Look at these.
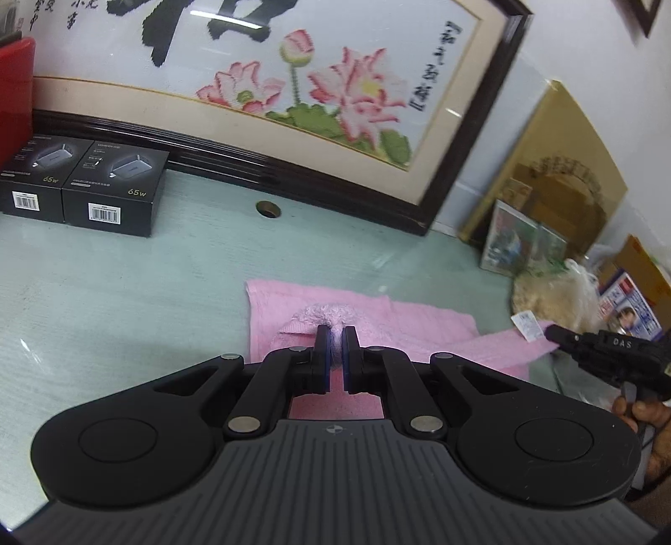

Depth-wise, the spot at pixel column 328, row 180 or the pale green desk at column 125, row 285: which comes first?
Going with the pale green desk at column 125, row 285.

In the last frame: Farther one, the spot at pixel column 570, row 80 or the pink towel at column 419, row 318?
Farther: the spot at pixel column 570, row 80

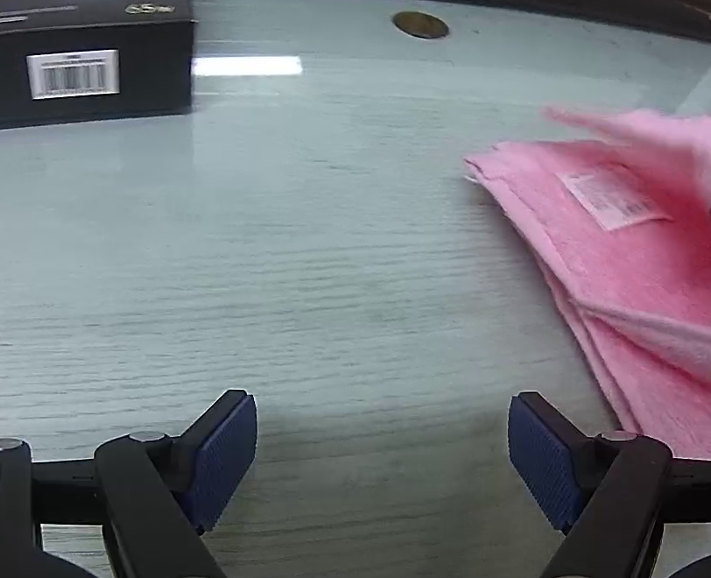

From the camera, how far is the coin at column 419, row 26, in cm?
Depth: 36.1cm.

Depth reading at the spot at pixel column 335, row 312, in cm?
21.5cm, roughly.

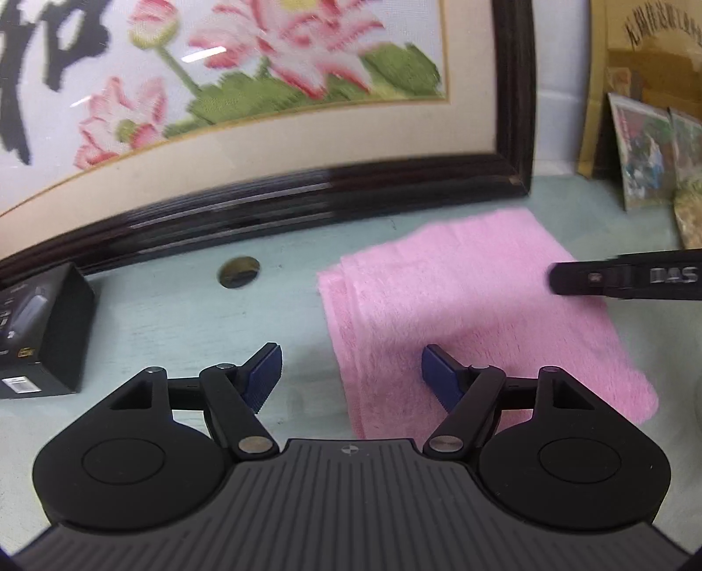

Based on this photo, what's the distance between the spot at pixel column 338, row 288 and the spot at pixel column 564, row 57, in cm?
Straight line: 38.0cm.

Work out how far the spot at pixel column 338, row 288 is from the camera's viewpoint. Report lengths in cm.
Roughly 19.9cm from the viewpoint.

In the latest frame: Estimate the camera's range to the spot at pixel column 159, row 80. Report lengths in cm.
The camera is 18.3cm from the spot at pixel column 159, row 80.

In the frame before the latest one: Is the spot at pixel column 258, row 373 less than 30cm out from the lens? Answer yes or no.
yes

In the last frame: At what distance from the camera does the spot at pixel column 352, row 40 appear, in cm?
Close to 19.7cm.

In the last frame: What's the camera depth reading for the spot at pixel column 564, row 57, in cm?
I'd estimate 26.7cm.

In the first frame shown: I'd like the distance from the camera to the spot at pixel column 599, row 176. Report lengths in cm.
Approximately 58.5cm.

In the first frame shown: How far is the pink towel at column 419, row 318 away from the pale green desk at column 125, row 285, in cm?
Approximately 31.9cm.

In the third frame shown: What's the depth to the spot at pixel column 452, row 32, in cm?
Around 19.9cm.

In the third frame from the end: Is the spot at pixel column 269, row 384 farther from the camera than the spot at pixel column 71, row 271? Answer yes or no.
no

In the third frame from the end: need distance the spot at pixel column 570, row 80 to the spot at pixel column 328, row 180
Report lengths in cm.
About 54.8cm.

